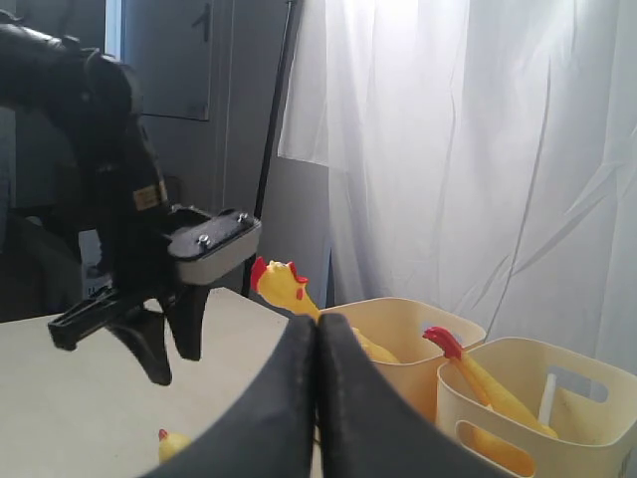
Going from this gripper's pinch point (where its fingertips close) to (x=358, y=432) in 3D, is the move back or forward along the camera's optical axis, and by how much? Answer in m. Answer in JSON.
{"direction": "back", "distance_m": 0.051}

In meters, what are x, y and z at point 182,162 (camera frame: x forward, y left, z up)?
(2.052, 0.561, 0.233)

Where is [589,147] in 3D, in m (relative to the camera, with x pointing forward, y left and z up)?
(0.752, -0.414, 0.108)

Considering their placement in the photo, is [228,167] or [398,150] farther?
[228,167]

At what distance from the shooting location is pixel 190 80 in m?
1.974

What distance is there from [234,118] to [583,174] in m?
1.259

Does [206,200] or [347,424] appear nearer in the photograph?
[347,424]

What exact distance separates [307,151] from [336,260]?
307 mm

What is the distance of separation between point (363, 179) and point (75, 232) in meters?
1.070

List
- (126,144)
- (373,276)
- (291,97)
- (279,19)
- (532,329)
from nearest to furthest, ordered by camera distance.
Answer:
(126,144) → (532,329) → (373,276) → (291,97) → (279,19)

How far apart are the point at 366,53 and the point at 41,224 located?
5.164ft

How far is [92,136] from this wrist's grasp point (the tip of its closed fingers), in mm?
246

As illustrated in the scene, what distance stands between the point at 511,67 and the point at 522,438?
0.624m

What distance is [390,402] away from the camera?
0.078 meters

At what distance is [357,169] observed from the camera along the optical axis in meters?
1.156

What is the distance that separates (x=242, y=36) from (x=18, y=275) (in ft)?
4.307

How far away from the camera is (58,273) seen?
5.965ft

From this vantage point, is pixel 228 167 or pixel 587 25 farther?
pixel 228 167

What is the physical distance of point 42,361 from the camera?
76.3 cm

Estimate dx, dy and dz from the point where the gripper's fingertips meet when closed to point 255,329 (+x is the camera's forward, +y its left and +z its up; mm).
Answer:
(850, 121, -186)

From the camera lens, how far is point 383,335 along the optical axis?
765 millimetres

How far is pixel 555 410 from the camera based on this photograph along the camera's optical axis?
2.136ft

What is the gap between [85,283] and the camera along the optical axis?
1.630 m

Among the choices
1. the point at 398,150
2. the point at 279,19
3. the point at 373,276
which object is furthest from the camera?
the point at 279,19

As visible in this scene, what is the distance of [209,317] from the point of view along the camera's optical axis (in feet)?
3.298

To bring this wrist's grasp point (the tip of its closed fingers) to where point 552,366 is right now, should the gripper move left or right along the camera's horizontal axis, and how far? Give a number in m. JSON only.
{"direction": "right", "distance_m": 0.314}

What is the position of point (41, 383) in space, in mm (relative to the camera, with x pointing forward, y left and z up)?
(702, 391, -234)
